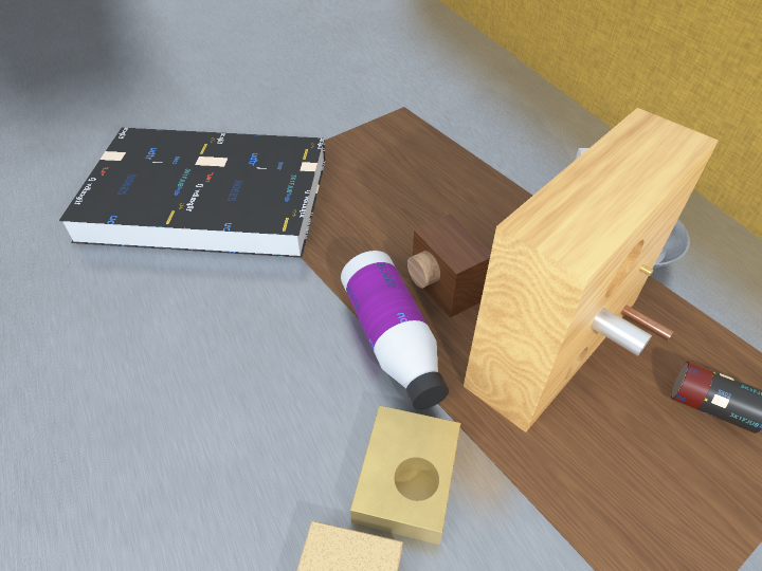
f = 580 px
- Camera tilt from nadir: 42°
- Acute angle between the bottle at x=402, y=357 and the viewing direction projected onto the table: 22°
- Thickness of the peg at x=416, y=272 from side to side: 29 millimeters
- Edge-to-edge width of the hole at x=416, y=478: 31 millimeters
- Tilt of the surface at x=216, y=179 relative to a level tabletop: 0°
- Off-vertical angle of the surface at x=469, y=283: 0°
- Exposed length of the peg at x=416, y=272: 15 millimeters
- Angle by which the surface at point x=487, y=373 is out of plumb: 0°
